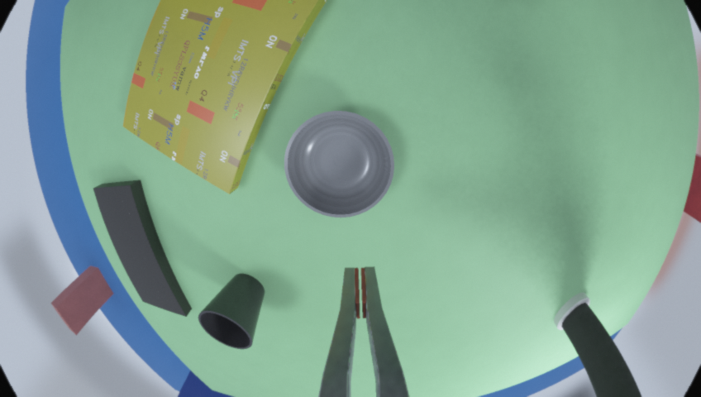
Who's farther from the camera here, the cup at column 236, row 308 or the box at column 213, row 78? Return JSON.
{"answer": "cup"}
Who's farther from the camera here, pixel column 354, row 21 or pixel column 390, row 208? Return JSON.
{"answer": "pixel column 390, row 208"}
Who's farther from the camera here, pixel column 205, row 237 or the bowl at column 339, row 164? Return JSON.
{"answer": "pixel column 205, row 237"}
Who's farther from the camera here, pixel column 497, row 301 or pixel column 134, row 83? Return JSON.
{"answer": "pixel column 497, row 301"}
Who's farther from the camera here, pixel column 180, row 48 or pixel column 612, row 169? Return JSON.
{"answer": "pixel column 612, row 169"}
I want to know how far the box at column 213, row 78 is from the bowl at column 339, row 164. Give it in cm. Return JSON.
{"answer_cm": 14.7}
